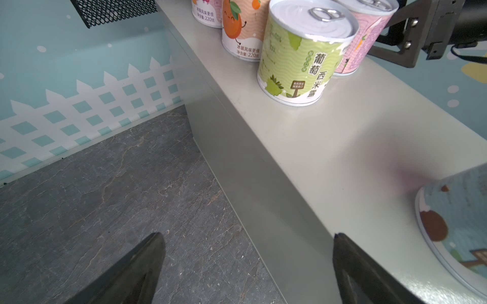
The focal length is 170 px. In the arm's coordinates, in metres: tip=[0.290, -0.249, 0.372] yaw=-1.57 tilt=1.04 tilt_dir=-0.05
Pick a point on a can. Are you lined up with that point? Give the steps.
Can: pixel (312, 29)
Spot straight below the gripper: (229, 260)
Gap right in the image ~ 0.047 m
Gap up in the image ~ 0.133 m
Image right, in the arm's axes = (cos(yaw), sin(yaw)) = (cos(-1.57), sin(-1.57)) = (0.001, -1.000)
Image up, in the arm's axes = (-sin(yaw), cos(yaw)) = (1.000, 0.001)
Move = gap right * image right + gap up * image up = 0.047 * (0.001, -1.000) + 0.133 * (1.000, 0.001) = (0.133, -0.047) m
New position = tip + move = (0.290, -0.249) + (0.133, -0.047) = (0.423, -0.296) m
Length of the move = sqrt(0.133**2 + (-0.047)**2) = 0.141 m
Lined up (within 0.02 m)? 0.141 >= 0.02, so no
